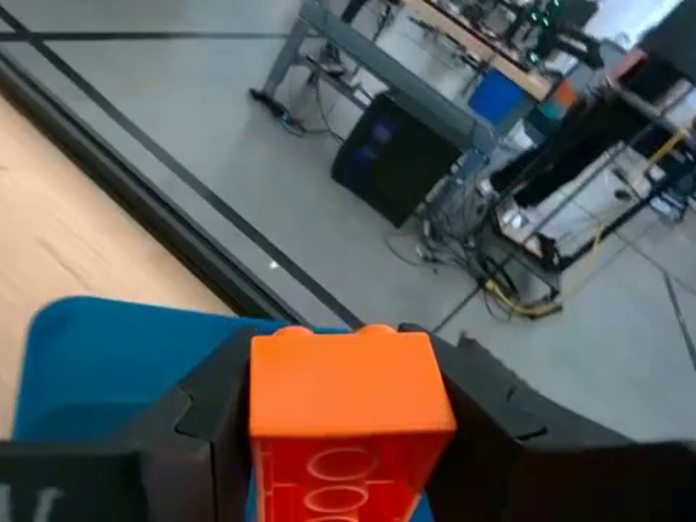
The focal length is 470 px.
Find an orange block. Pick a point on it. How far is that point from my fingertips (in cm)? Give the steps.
Where the fingertips would meet: pixel (326, 344), depth: about 10.9 cm
Orange block: pixel (350, 399), depth: about 7.3 cm
Ahead = object depth - fingertip depth = 7.3 - 10.9 = -3.6 cm
Right of the fingertips: about 0.0 cm
Down from the fingertips: about 0.3 cm
Straight-line distance = sqrt(ahead^2 + right^2 + down^2) = sqrt((-3.6)^2 + 0.0^2 + 0.3^2) = 3.6 cm
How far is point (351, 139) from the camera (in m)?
2.31
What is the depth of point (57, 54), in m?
1.99
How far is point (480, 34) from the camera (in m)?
2.07
